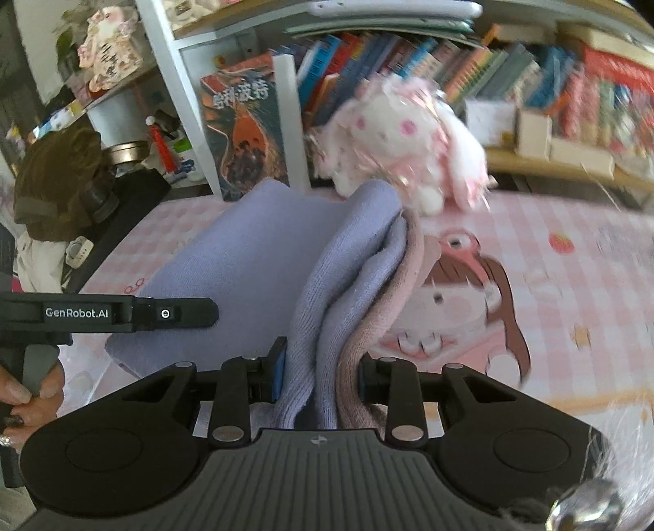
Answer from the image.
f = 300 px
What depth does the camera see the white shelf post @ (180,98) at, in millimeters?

429mm

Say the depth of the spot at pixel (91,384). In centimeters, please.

29.5cm

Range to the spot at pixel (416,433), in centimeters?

5.6cm

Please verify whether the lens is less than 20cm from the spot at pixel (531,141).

No

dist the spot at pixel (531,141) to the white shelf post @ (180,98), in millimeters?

579mm

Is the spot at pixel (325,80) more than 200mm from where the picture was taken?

Yes

